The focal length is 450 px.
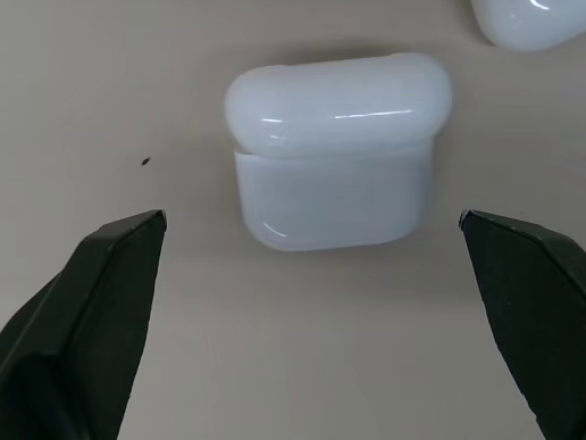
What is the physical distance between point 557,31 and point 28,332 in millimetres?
115

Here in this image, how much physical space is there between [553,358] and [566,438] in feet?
0.04

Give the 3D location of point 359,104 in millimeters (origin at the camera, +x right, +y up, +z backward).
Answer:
(15, 26, -99)

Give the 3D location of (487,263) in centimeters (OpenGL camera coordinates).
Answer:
(3.9, -0.9, -9.3)

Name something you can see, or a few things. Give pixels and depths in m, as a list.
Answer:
- closed white case (337, 151): 0.105 m

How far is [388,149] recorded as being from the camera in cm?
10.7

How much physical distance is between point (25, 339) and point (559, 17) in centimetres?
11.5

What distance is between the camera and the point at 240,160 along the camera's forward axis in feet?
0.36

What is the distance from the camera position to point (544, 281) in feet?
0.25

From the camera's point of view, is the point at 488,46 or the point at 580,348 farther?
the point at 488,46

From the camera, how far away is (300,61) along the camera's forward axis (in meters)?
0.11

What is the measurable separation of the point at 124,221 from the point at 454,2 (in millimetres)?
93

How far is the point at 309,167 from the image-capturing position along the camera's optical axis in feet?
0.36

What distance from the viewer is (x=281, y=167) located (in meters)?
0.11

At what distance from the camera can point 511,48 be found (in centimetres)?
10.2

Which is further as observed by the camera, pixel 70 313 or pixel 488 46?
pixel 488 46

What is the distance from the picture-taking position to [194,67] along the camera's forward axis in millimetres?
113

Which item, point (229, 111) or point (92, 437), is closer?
point (92, 437)
